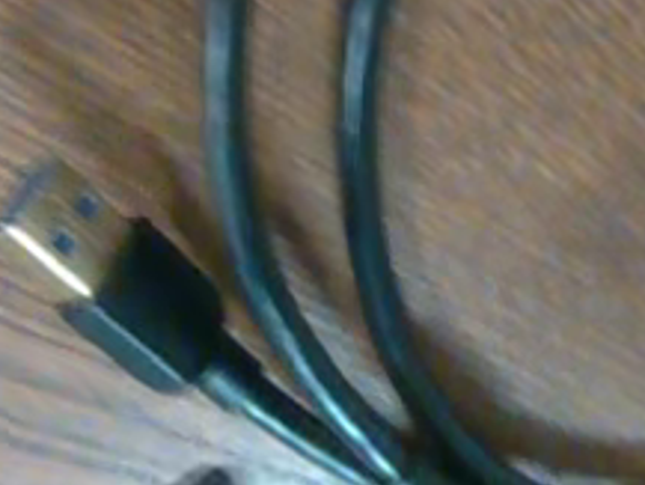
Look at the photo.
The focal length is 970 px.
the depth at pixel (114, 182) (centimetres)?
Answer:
13.9 centimeters.
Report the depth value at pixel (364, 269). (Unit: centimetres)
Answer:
14.0 centimeters.
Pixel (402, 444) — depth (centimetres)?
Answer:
14.9 centimeters.
